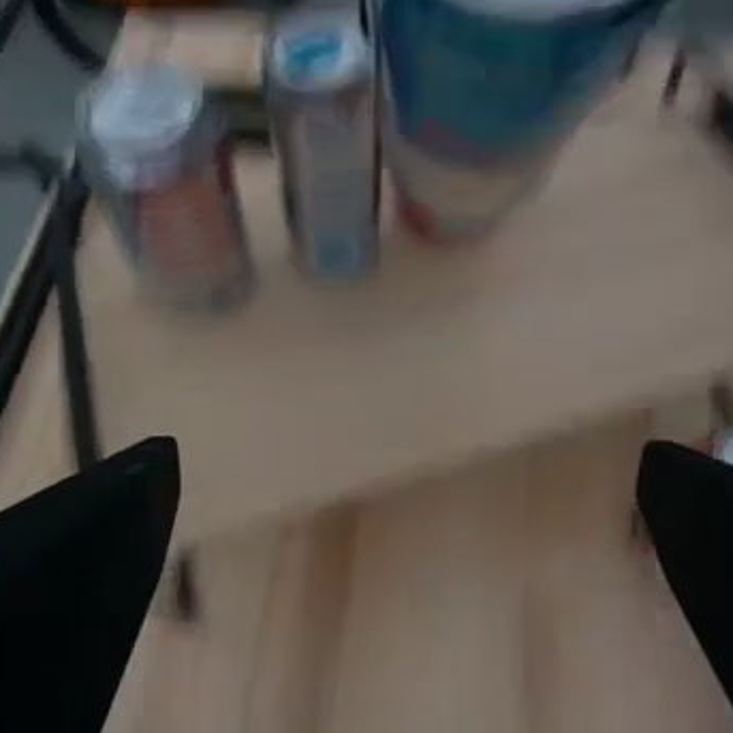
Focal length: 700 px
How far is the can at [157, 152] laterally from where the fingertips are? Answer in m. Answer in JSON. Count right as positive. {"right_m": -0.09}
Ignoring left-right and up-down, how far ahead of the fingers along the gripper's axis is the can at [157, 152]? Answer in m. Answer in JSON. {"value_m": 0.19}
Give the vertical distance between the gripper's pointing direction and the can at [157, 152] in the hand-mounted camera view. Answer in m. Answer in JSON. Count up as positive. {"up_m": 0.04}
